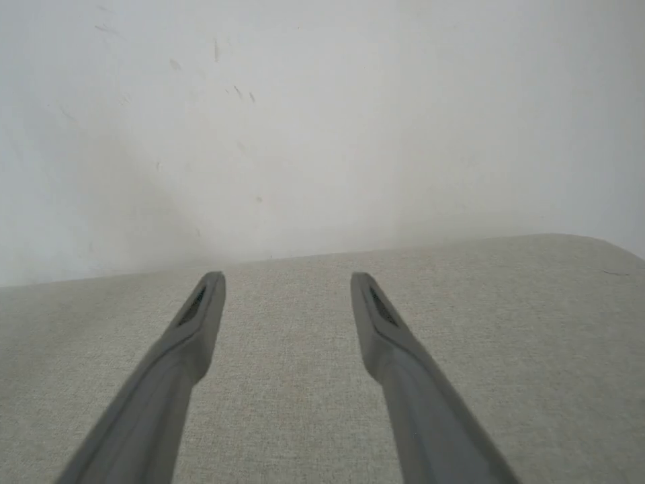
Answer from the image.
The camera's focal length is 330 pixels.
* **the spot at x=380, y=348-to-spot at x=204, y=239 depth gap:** 50.6 cm
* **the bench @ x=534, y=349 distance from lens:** 26.1 cm
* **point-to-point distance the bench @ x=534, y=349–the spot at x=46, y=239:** 79.4 cm
